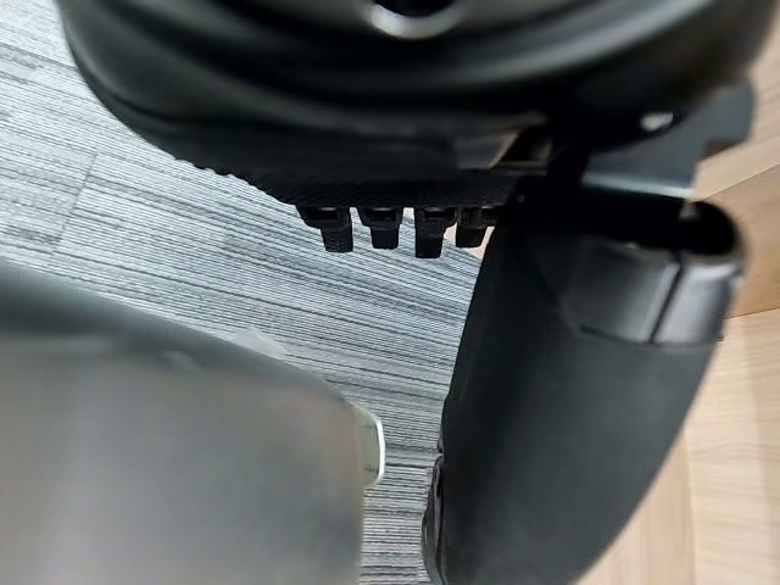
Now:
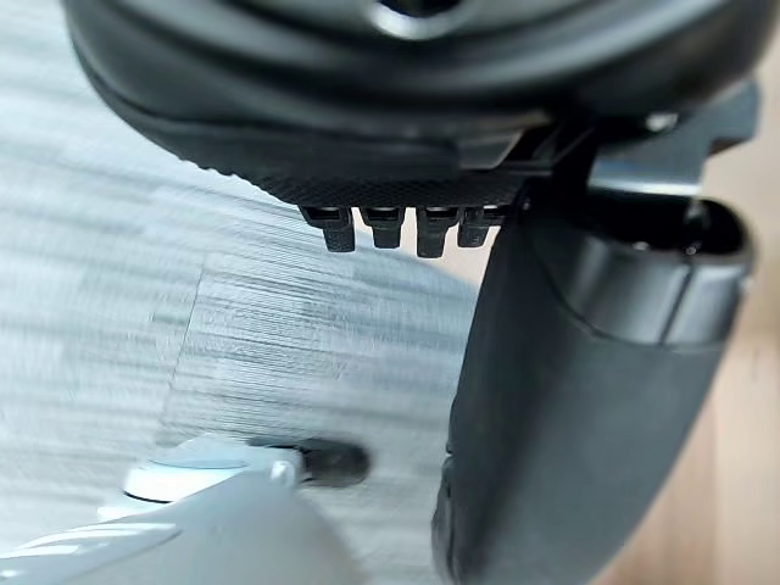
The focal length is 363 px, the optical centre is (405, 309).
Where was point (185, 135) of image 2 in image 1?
on the gripper
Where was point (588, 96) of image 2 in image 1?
on the gripper
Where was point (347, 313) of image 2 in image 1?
[285, 254]
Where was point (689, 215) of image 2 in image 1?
on the gripper
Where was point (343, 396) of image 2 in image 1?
[273, 354]
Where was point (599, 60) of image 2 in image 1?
on the gripper
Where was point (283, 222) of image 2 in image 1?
hidden
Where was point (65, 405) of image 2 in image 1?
out of view
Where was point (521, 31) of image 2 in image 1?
on the gripper
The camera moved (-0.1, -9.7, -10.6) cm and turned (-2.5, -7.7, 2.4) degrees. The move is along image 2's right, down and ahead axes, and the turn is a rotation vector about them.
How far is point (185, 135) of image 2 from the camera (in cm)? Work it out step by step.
Match in image 1: it moves with the camera, so can't triangulate
Estimated depth ≈ 5.0 cm
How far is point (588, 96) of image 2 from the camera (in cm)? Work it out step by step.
Match in image 1: it moves with the camera, so can't triangulate
Estimated depth ≈ 4.3 cm
